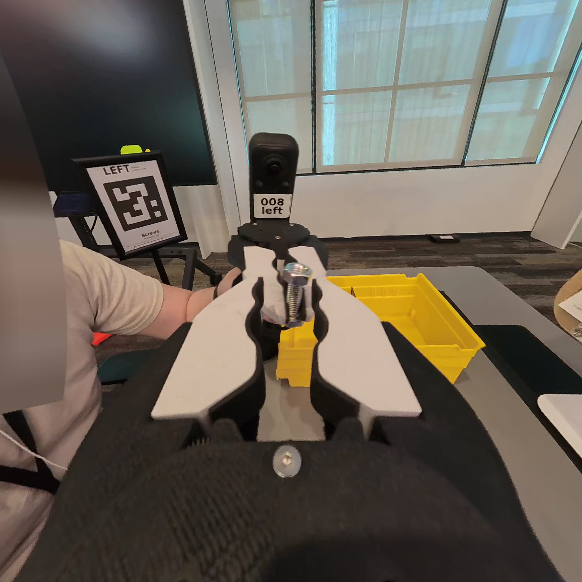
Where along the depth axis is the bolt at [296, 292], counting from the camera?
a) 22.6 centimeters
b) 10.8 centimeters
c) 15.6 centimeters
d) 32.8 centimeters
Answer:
c) 15.6 centimeters
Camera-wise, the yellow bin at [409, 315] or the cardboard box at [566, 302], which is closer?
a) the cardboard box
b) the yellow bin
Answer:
a) the cardboard box
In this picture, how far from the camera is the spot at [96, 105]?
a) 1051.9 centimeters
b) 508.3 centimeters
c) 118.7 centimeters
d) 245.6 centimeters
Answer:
c) 118.7 centimeters
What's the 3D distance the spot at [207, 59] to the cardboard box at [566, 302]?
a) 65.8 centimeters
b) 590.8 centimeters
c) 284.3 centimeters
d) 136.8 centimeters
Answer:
c) 284.3 centimeters
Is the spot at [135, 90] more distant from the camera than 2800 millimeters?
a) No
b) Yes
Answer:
a) No
